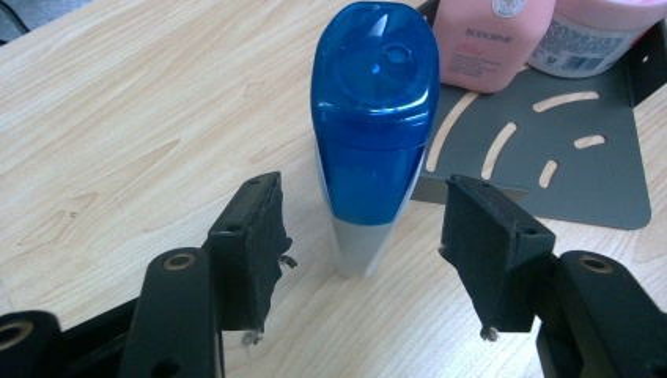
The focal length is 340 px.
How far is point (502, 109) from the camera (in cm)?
27.0
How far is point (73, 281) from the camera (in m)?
0.234
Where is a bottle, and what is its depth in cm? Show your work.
Location: (376, 85)
Edges: (316, 138), (425, 138)
Size in the image = 425 - 316 = 109 px
Physical size ≈ 2.7 cm
Depth = focal length * physical size / size in the image = 340 * 2.7 / 109 = 8.4 cm
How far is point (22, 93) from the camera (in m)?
0.296
